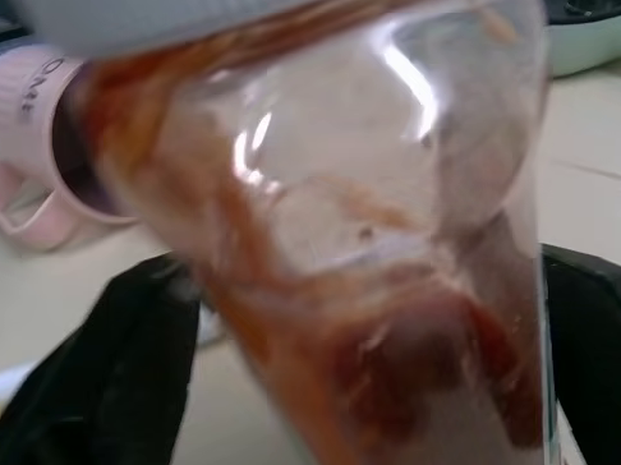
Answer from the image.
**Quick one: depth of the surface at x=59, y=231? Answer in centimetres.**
Roughly 26.1 cm

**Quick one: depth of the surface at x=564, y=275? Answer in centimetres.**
Roughly 7.5 cm

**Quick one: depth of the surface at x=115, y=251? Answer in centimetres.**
Roughly 26.6 cm

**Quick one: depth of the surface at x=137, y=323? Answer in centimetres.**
Roughly 6.9 cm

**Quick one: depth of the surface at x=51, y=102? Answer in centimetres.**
Roughly 23.0 cm

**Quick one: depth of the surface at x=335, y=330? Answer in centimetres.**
Roughly 6.5 cm

